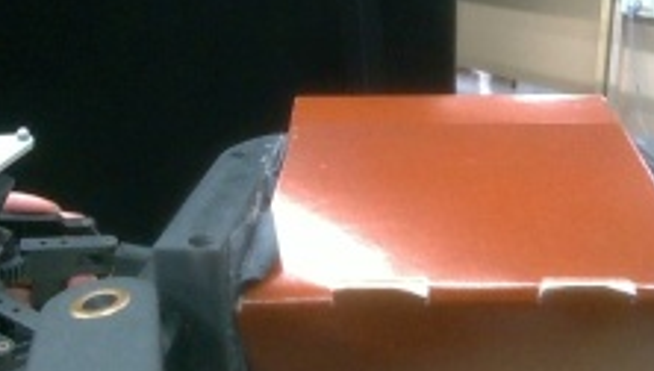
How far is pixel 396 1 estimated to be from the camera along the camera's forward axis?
1.487 meters

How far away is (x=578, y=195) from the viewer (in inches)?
3.22

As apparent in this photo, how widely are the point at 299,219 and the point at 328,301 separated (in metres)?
0.014

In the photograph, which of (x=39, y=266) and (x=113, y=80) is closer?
(x=39, y=266)

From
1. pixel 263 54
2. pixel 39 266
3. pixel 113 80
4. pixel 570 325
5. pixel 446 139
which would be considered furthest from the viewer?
pixel 263 54

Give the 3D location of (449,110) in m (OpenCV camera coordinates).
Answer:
(0.020, -0.012, 0.104)

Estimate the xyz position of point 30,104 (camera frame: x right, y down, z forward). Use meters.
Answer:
(-0.552, -0.155, 1.256)

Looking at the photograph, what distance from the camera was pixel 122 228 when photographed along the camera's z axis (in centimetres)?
145.4

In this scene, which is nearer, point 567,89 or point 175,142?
point 175,142

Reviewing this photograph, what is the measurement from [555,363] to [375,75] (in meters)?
1.563

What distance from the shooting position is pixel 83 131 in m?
1.332

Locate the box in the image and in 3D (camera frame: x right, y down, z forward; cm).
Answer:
(463, 225), at (1.7, 0.5, 7.8)

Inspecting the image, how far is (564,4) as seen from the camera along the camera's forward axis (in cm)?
162.8

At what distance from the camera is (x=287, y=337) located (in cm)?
7.4

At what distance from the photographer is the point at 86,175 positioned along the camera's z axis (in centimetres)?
137.4

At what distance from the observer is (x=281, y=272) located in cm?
7.4

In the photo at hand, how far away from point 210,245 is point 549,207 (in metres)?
0.042

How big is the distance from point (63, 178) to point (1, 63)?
25.8cm
